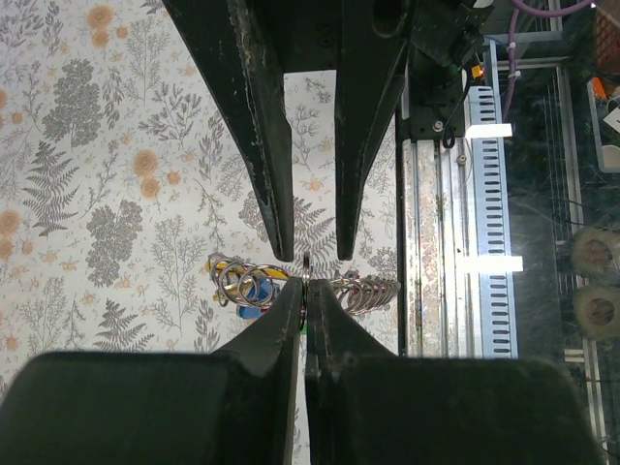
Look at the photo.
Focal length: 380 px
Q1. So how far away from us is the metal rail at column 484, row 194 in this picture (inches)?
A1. Looks like 19.1 inches.

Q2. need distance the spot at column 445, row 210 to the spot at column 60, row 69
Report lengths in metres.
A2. It comes to 0.648 metres.

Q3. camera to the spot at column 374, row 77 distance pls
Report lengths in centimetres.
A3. Roughly 10.1 centimetres.

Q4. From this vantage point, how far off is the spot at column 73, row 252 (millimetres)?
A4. The spot at column 73, row 252 sits about 553 millimetres away.

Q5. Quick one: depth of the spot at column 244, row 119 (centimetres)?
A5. That's 11.0 centimetres.

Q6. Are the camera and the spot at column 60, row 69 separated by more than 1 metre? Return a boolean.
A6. False

